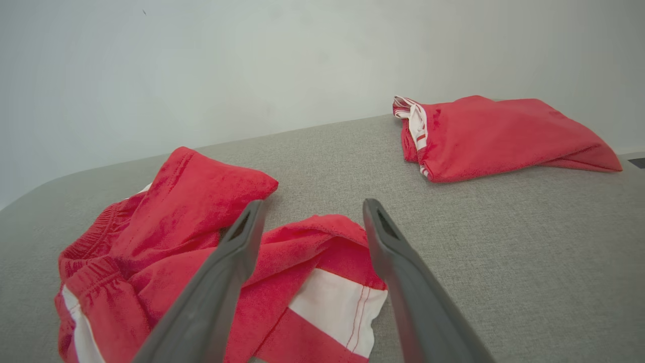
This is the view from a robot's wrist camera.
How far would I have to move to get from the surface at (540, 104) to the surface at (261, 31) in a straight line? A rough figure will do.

498 millimeters

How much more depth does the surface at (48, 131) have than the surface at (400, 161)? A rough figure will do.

354 millimeters

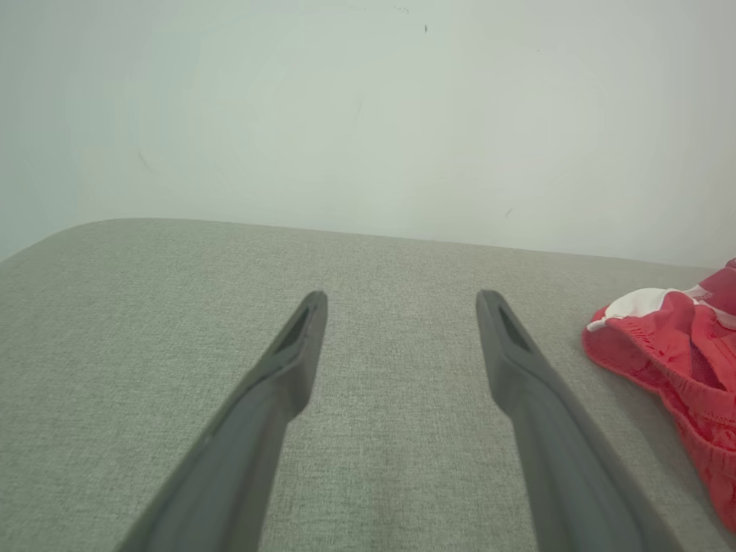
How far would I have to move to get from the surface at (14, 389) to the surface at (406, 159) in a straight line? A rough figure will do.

516 millimeters

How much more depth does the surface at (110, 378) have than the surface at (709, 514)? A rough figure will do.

61 millimeters

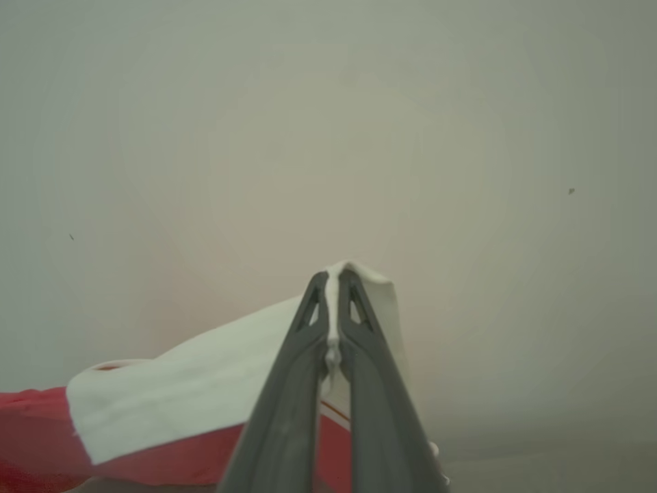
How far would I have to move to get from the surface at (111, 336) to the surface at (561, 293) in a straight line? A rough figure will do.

551 millimeters

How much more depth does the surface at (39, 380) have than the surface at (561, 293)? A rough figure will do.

167 millimeters

